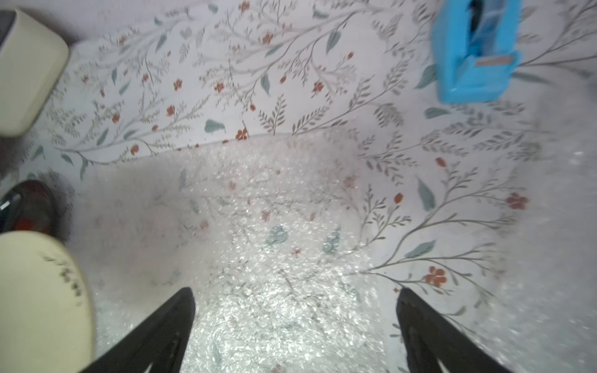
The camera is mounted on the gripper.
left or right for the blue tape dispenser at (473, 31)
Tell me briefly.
Should be right.
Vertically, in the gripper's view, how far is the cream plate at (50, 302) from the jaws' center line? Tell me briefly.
Offset is 6.5cm down.
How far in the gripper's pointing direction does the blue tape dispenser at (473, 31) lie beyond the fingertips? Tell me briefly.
Something like 15.7cm.
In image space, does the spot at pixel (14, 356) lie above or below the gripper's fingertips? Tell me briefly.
The spot at pixel (14, 356) appears below the gripper's fingertips in the 2D image.
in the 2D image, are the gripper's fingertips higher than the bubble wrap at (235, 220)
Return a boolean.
False.
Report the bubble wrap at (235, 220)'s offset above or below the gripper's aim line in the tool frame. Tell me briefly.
Move 5.6cm down.
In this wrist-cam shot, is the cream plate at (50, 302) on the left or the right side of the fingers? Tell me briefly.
Left, that's it.
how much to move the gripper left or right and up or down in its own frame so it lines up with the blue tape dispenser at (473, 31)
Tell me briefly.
It's 15.4cm right and 11.7cm up.
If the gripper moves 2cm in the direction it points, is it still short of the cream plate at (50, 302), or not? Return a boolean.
True
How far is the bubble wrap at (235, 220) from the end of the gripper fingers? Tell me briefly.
16.3cm, roughly.
